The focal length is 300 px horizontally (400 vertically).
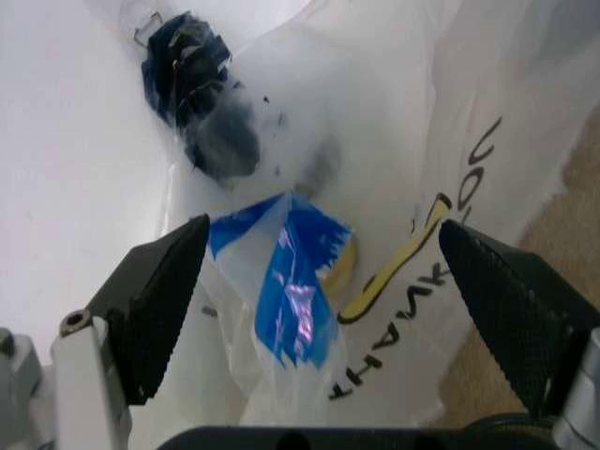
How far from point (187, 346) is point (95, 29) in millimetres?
191

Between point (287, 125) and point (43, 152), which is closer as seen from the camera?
point (43, 152)

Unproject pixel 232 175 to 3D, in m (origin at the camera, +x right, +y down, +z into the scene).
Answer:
(-0.053, -0.031, 0.249)

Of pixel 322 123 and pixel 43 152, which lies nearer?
pixel 43 152

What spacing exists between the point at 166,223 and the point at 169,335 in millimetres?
162

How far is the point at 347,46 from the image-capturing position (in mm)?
289

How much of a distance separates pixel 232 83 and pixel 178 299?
0.558 ft

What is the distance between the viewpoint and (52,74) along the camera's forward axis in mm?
189

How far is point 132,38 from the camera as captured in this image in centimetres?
20.8

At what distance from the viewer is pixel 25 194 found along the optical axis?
7.70 inches

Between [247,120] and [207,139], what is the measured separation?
3.3 cm

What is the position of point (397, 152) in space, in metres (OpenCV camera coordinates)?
(0.109, -0.061, 0.331)

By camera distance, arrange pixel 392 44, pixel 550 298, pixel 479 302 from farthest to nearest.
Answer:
pixel 392 44, pixel 479 302, pixel 550 298

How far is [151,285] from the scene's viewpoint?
0.278ft

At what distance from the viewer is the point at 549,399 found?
7.7 centimetres

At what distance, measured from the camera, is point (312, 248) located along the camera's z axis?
6.57 inches

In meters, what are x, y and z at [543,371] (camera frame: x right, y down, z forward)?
(0.064, 0.028, 0.078)

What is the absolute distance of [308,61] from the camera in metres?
0.270

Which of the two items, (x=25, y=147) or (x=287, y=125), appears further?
(x=287, y=125)

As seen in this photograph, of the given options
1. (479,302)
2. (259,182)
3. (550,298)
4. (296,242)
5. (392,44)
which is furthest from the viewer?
(392,44)

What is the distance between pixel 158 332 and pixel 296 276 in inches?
2.98

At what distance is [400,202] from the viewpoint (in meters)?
0.355

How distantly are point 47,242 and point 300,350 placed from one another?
0.188 meters
